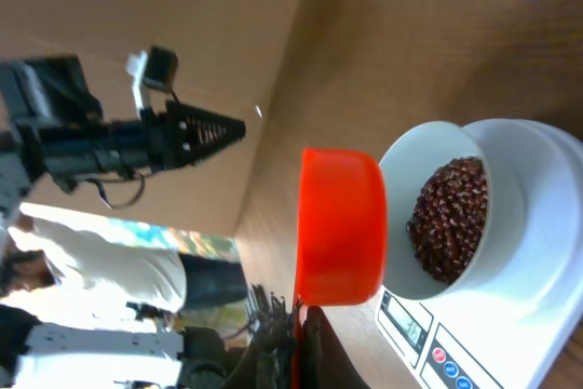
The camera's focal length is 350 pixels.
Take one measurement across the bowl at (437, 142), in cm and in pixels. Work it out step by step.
Physical size ≈ 10.3 cm
Edge pixels: (450, 124), (455, 291)
Apparent size = sqrt((455 - 450)^2 + (291 - 124)^2) = 167 px
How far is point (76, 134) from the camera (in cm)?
35.8
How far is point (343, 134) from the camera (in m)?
0.537
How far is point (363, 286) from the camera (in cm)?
10.8
